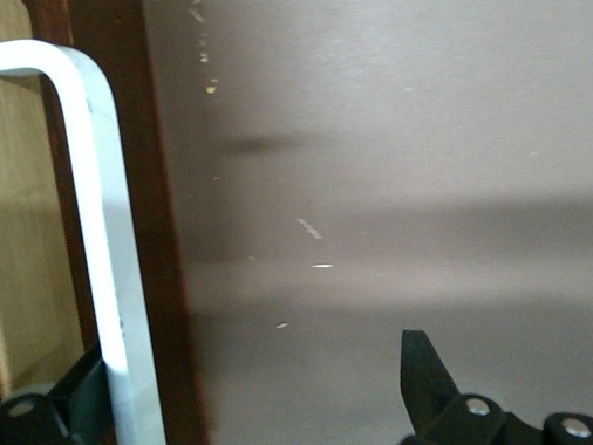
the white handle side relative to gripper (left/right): Left.
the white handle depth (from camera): 4.8in.
